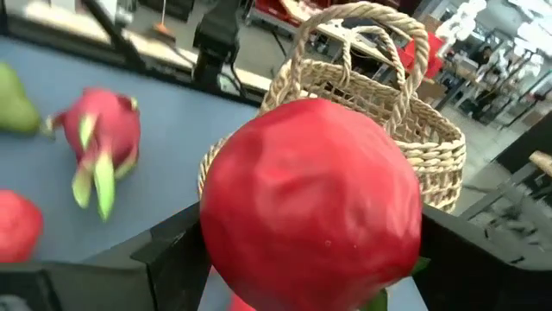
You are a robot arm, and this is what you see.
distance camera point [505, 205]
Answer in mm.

2258

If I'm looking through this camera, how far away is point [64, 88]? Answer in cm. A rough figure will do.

44

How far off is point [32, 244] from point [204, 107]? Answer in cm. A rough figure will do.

38

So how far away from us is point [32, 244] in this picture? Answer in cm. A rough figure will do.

24

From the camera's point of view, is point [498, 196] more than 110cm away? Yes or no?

yes

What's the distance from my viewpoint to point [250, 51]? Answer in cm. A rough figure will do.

326

